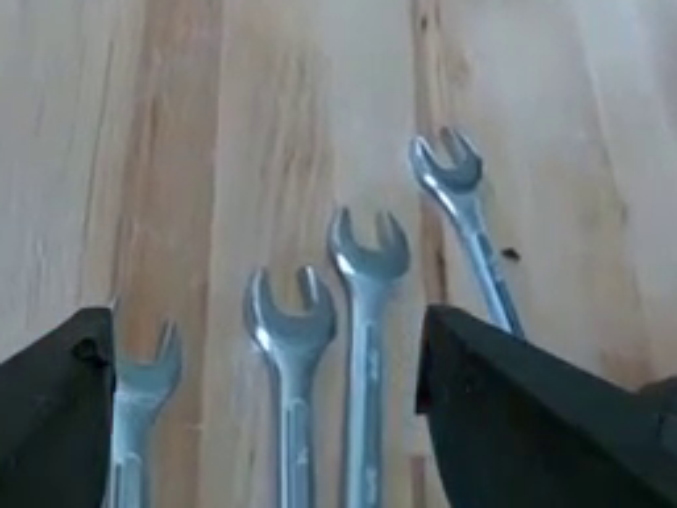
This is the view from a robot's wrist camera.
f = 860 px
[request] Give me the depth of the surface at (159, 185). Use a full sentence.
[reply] Looking through the camera, the surface at (159, 185) is about 25.4cm away.
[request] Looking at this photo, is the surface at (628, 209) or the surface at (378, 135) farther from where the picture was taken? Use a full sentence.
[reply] Between the surface at (628, 209) and the surface at (378, 135), the more distant from the lens is the surface at (628, 209).
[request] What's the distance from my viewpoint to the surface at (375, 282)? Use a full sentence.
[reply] The camera sees the surface at (375, 282) at a depth of 27.9cm.
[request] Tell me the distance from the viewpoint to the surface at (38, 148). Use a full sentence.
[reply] Seen from the camera, the surface at (38, 148) lies at a depth of 23.8cm.
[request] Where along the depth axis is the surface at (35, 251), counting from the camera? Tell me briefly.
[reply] The surface at (35, 251) sits 22.5cm from the camera.
